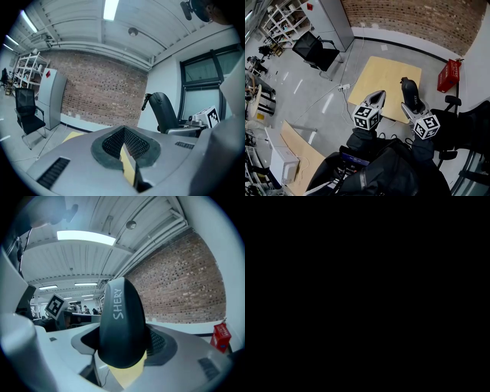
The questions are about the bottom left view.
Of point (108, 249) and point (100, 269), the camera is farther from point (100, 269).
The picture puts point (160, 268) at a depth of 1.38 m.
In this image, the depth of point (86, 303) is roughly 4.53 m.
